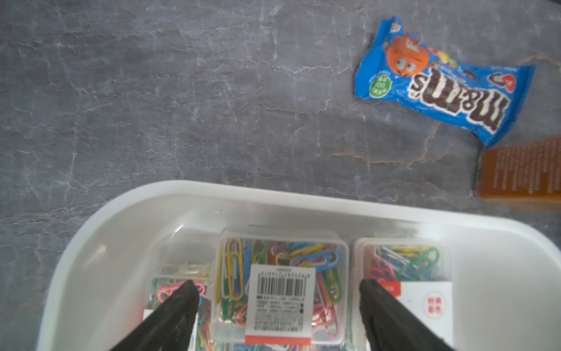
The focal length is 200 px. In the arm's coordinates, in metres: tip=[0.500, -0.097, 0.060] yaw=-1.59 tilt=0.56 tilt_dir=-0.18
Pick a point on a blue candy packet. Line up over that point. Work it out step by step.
Blue candy packet: pixel (470, 96)
Spot straight below the gripper: (278, 287)
Offset right in the image ≈ 0.148 m
Offset up in the image ≈ 0.110 m
Image right, in the arm's axes = (cos(yaw), sin(yaw)) = (cos(-1.59), sin(-1.59)) = (-0.019, -1.000)
Image up, in the arm's axes = (-sin(yaw), cos(yaw)) = (1.000, -0.019)
Move = offset right × image right + offset up × image up = 0.148 × (-0.019, -1.000) + 0.110 × (1.000, -0.019) = (0.107, -0.150) m
New position = tip + move = (0.500, -0.097) + (0.107, -0.150) = (0.607, -0.247) m
Length of the move = √(0.107² + (-0.150)²) = 0.184 m
Lined up to begin with (within 0.02 m)? 0.184 ≥ 0.02, so no
